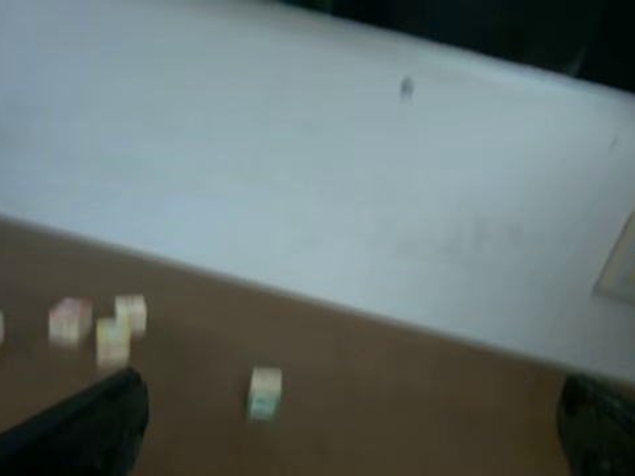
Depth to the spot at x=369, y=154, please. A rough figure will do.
Around 57 cm
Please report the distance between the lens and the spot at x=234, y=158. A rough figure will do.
Around 61 cm
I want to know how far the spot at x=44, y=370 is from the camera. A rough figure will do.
Around 44 cm
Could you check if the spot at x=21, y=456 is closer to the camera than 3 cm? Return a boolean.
False
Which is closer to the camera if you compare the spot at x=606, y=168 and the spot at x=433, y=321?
The spot at x=606, y=168
